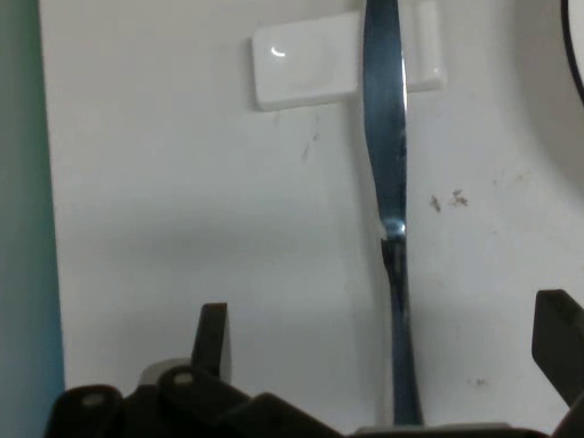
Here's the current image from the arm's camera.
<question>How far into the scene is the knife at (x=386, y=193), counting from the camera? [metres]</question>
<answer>I'd say 0.276 m.</answer>
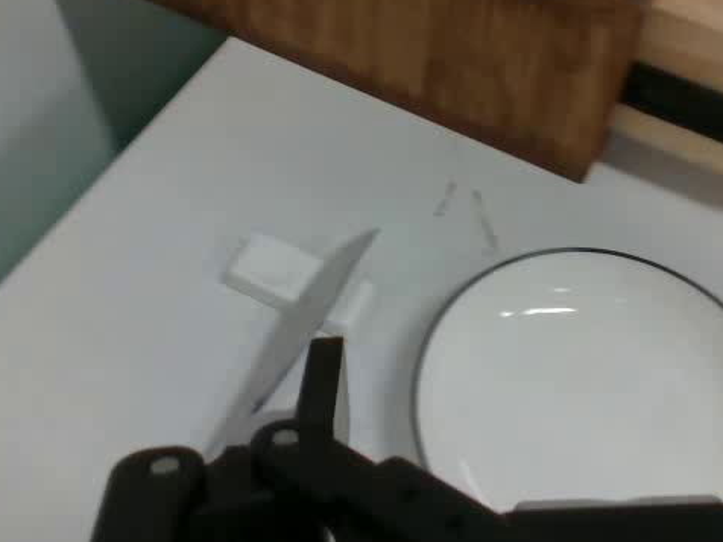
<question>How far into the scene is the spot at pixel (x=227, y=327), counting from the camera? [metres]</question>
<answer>I'd say 0.481 m.</answer>
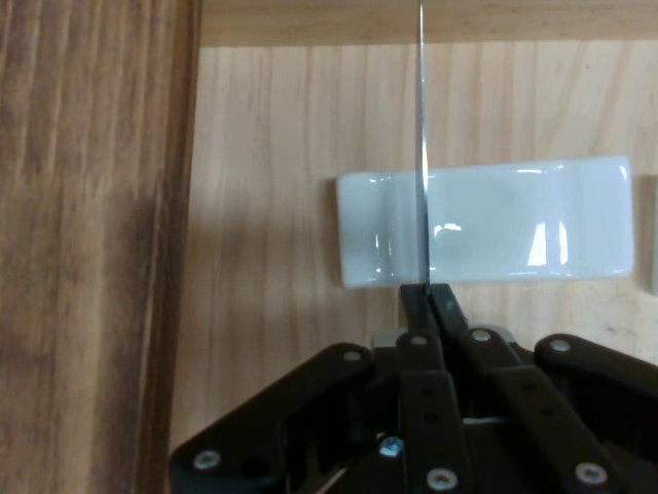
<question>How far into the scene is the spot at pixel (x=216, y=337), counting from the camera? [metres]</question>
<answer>I'd say 0.245 m.</answer>
